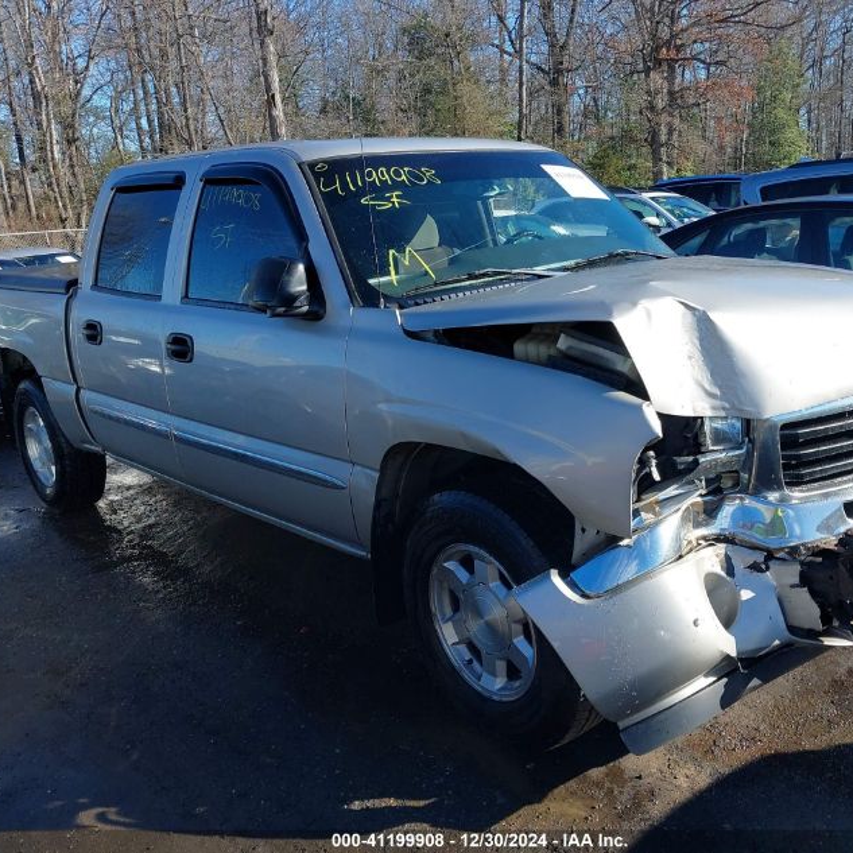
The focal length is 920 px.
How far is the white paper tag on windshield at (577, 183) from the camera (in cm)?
442.2
